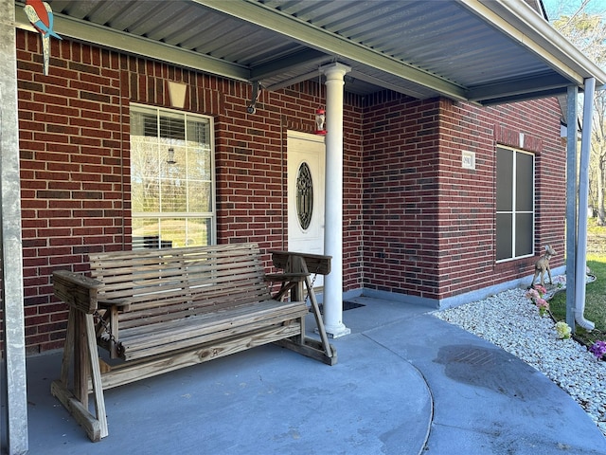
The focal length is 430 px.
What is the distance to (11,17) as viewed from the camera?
83.0 inches

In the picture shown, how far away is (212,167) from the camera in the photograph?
15.3 ft

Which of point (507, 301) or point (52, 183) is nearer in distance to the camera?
point (52, 183)

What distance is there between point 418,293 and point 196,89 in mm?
3663

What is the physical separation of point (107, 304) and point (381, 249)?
4247 millimetres

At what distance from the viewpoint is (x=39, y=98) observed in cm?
349

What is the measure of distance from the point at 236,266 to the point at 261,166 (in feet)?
5.13

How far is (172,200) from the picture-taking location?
440 cm

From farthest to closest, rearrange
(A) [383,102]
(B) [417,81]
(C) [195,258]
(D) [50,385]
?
1. (A) [383,102]
2. (B) [417,81]
3. (C) [195,258]
4. (D) [50,385]

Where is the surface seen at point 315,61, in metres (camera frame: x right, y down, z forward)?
(0.11, -1.49, 3.89)

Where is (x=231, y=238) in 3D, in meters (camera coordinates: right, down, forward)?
(-0.78, 0.12, 4.71)

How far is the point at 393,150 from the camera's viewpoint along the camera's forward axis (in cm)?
595

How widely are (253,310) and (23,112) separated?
238cm

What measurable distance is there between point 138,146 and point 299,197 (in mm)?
2108

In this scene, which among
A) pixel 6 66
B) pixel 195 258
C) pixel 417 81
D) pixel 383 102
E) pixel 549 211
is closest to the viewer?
pixel 6 66

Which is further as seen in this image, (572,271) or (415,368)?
(572,271)

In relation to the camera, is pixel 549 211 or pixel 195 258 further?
pixel 549 211

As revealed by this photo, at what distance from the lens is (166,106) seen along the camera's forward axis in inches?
166

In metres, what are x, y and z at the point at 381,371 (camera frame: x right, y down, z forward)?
(0.61, 1.13, 3.40)

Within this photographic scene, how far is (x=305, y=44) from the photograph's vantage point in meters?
3.45

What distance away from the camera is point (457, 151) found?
579 centimetres

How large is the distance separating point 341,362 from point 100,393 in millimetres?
1846

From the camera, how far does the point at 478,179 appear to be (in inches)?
245
